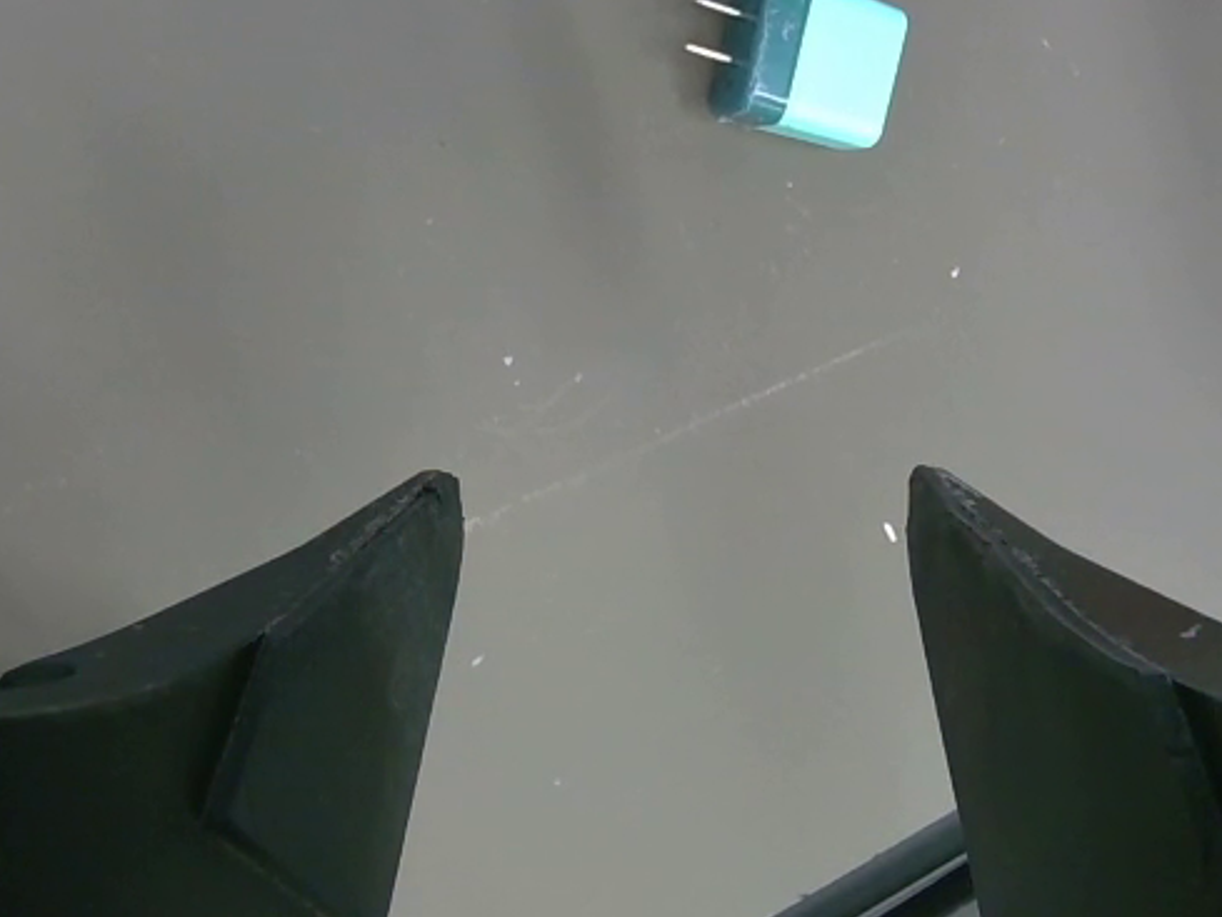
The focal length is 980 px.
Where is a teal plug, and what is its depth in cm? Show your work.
Position in the image: (808, 61)
Edge pixels: (725, 35), (897, 79)
Apparent size = sqrt((897 - 725)^2 + (79 - 35)^2) = 178 px
True size ≈ 5.0 cm
Depth = focal length * true size / apparent size = 980 * 5.0 / 178 = 27.5 cm
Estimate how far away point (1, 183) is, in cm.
23.7
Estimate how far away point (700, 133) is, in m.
0.287
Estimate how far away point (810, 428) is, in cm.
31.7
